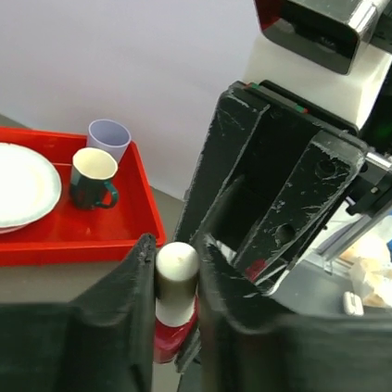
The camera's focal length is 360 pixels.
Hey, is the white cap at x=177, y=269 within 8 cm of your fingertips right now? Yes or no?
Yes

